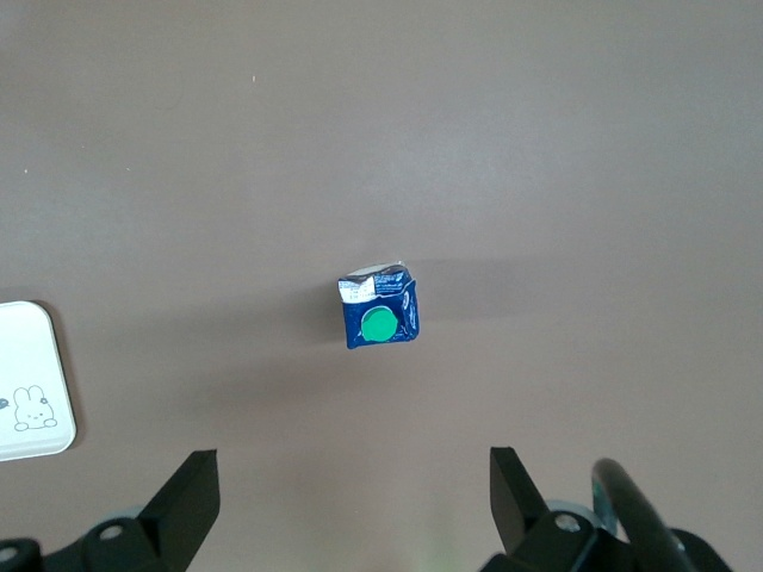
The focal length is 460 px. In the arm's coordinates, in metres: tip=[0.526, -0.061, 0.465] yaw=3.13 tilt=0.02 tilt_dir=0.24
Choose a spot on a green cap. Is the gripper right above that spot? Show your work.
Green cap: at (378, 324)
Spot straight below the gripper: (375, 318)
Gap right in the image ~ 0.003 m
Gap up in the image ~ -0.006 m
Image right, in the arm's axes = (cos(yaw), sin(yaw)) = (cos(3.13), sin(3.13)) = (-1.000, 0.012)
Image up, in the arm's axes = (-sin(yaw), cos(yaw)) = (-0.012, -1.000)
Move = gap right * image right + gap up * image up = 0.003 * (-1.000, 0.012) + (-0.006) * (-0.012, -1.000) = (-0.003, 0.006) m
Target = tip + move = (0.526, -0.061) + (-0.003, 0.006) = (0.523, -0.055) m
Length of the move = sqrt((-0.003)**2 + 0.006**2) = 0.007 m
Lined up (within 0.02 m)? 0.007 < 0.02, so yes
